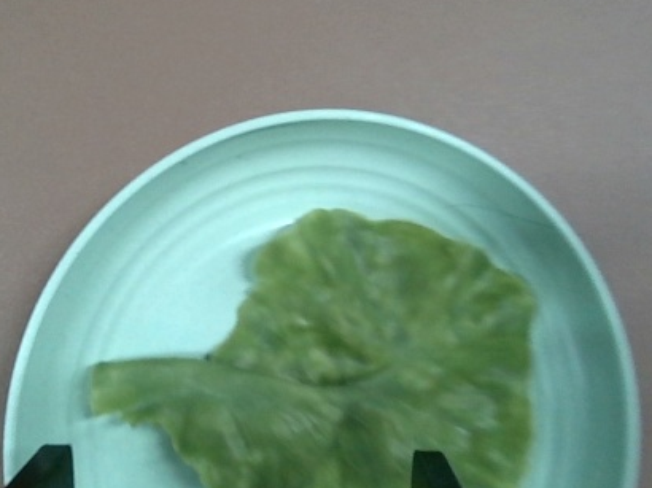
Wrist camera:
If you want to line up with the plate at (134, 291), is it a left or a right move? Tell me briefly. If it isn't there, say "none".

To center on the plate at (134, 291), the arm must translate left.

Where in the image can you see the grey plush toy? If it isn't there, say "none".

none

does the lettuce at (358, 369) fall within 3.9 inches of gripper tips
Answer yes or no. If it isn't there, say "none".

Yes

